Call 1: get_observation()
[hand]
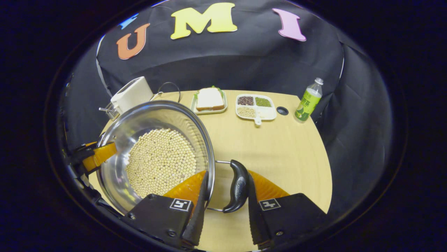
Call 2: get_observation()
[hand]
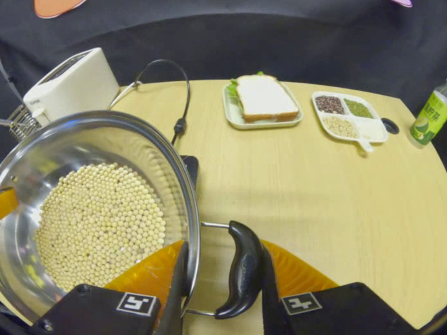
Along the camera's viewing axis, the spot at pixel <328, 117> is 38 centimeters out.
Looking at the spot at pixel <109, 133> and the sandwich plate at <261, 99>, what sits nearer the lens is the spot at pixel <109, 133>.
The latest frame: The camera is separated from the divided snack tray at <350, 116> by 37 centimeters.
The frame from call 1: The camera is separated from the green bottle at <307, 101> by 31 centimeters.
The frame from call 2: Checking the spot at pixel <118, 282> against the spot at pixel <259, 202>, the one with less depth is the spot at pixel <118, 282>.
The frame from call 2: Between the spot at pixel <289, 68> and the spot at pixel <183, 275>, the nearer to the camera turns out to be the spot at pixel <183, 275>.
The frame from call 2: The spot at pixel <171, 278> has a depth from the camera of 9 centimeters.
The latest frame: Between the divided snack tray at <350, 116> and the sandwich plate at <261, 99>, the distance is 20 centimeters.
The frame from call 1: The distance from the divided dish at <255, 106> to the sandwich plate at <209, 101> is 18 centimeters.
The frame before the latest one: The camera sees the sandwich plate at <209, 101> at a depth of 43 centimeters.
